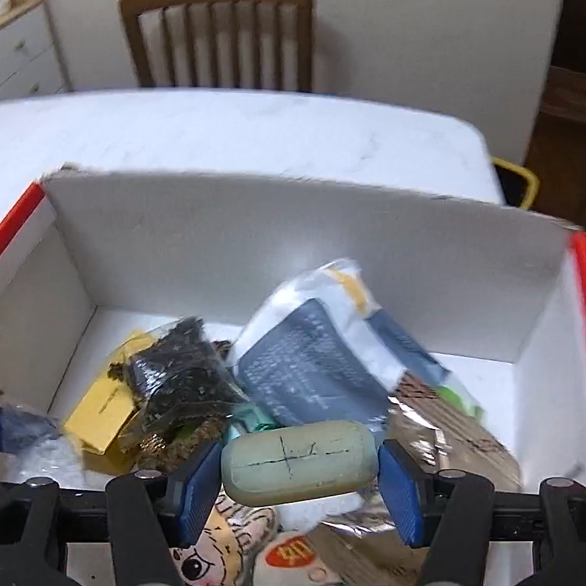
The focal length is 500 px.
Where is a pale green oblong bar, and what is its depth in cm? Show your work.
Location: (301, 464)
Edge pixels: (294, 426), (304, 501)
Size in the image = √((304 − 294)² + (501 − 426)²) = 76 px
Actual size ≈ 2.2 cm
Depth = focal length × actual size / size in the image = 500 × 2.2 / 76 = 14.5 cm
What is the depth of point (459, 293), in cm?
24.2
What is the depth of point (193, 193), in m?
0.23
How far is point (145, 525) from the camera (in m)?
0.07
